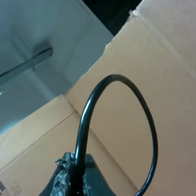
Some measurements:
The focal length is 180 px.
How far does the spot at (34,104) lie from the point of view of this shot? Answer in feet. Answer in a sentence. The depth is 12.5 feet.
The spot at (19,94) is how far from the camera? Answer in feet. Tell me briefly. Maybe 12.4 feet.
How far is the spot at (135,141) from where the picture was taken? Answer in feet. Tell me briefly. 2.6 feet.
